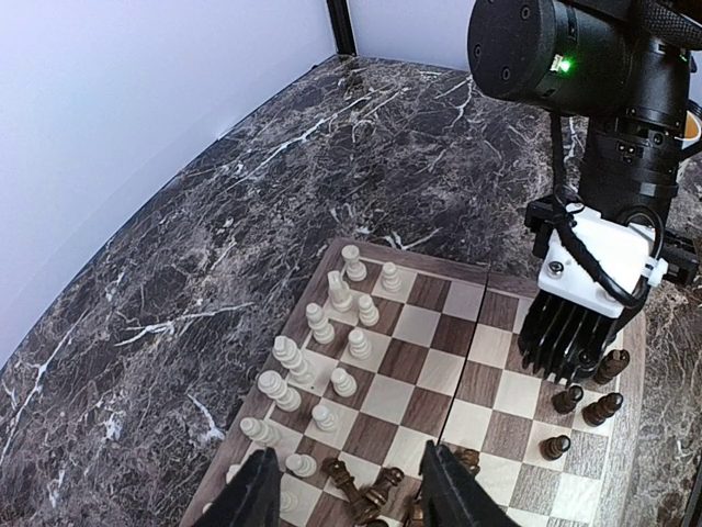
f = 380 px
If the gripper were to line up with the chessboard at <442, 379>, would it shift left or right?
The answer is right.
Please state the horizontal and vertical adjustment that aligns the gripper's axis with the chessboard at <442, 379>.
The sideways and vertical offset from the gripper's axis to the chessboard at <442, 379> is 67 mm right and 87 mm down.
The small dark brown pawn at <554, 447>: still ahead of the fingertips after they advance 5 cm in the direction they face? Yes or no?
Yes.
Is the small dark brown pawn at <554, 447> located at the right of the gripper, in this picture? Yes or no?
Yes.
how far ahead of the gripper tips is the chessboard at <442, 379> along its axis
133 mm or so.
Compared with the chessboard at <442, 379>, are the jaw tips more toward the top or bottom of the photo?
The jaw tips are closer to the bottom edge than the chessboard at <442, 379>.
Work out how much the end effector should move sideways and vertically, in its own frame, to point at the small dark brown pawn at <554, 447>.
It's 127 mm right and 90 mm down in the gripper's frame.
